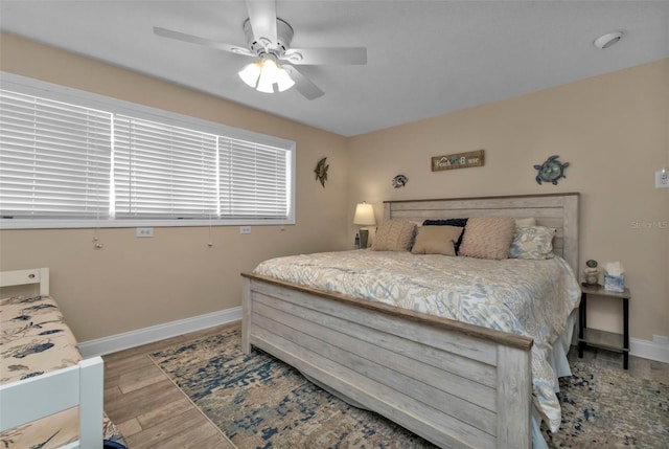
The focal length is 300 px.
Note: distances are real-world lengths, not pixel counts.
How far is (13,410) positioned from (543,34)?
311 cm

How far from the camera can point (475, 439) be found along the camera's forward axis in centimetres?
134

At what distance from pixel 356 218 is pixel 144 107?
9.17ft

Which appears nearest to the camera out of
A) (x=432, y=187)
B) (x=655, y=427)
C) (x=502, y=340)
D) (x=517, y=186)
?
(x=502, y=340)

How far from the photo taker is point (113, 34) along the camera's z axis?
2.17m

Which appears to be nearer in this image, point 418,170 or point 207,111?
point 207,111

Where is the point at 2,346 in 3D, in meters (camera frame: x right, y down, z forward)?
(-1.48, 0.55, 1.33)

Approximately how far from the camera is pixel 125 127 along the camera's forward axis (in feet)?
8.93

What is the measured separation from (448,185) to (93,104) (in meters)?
3.73

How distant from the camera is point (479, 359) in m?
1.32

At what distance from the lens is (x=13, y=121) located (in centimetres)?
221

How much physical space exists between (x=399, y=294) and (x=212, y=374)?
1.61 m

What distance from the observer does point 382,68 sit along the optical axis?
2.62 m

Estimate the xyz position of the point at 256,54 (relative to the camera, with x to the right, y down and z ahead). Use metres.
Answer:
(-0.52, -1.13, 2.00)

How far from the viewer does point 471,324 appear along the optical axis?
1.38 meters

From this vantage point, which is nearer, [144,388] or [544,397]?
[544,397]

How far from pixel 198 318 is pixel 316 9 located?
3001 mm

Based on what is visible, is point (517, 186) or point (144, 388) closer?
point (144, 388)

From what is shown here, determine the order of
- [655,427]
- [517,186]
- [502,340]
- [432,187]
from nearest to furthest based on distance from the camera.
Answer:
1. [502,340]
2. [655,427]
3. [517,186]
4. [432,187]

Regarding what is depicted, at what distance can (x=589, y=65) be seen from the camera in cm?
257

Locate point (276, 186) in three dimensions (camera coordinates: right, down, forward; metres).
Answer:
(-0.76, -0.50, 3.93)

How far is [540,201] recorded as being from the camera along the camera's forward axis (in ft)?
9.93

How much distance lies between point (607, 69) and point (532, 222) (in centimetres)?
146
